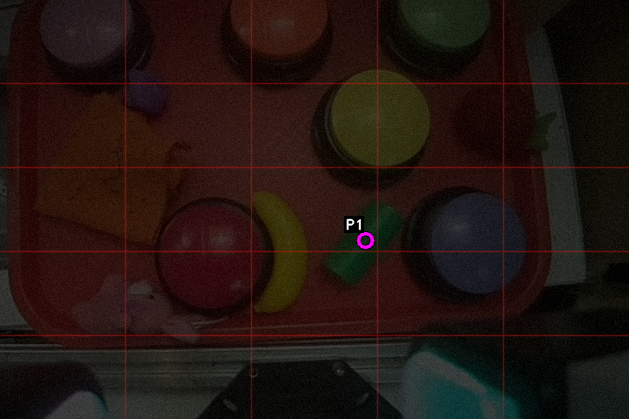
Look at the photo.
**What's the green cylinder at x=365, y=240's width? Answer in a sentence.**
To fit around the green cylinder at x=365, y=240, the fingers should spread 0.029 m.

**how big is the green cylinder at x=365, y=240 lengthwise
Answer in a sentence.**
Based on the photo, the length of the green cylinder at x=365, y=240 is estimated at 0.062 m.

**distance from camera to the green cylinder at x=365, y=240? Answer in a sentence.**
Looking through the camera, the green cylinder at x=365, y=240 is about 0.272 m away.

